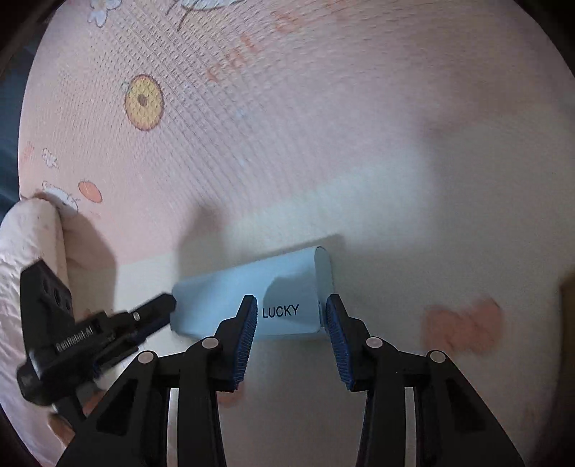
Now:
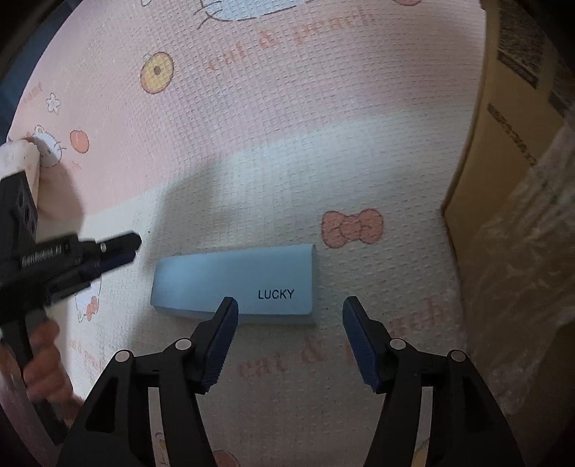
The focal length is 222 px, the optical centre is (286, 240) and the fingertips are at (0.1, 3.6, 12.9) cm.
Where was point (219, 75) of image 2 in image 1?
[229, 88]
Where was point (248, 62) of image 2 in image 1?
[267, 60]
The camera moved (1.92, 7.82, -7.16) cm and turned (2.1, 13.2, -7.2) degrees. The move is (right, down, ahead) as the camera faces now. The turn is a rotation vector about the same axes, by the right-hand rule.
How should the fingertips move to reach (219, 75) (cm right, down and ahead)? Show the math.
Match in image 1: (229, 88)
Lens distortion: too large to triangulate
Depth ≈ 21.0 cm
Right of the camera ≈ -8.4 cm
Down from the camera ≈ -20.6 cm
Offset = (right, down, depth) − fingertips = (-8.4, -20.6, 21.0) − (0.1, 3.6, 12.9) = (-8.5, -24.2, 8.1) cm
Between the fingers? no
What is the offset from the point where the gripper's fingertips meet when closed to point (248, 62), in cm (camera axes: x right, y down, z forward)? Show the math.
Match in image 1: (267, 60)
Lens distortion: too large to triangulate
Depth ≈ 19.8 cm
Right of the camera ≈ -4.6 cm
Down from the camera ≈ -21.4 cm
Offset = (right, down, depth) − fingertips = (-4.6, -21.4, 19.8) − (0.1, 3.6, 12.9) = (-4.7, -25.0, 6.9) cm
Between the fingers? no
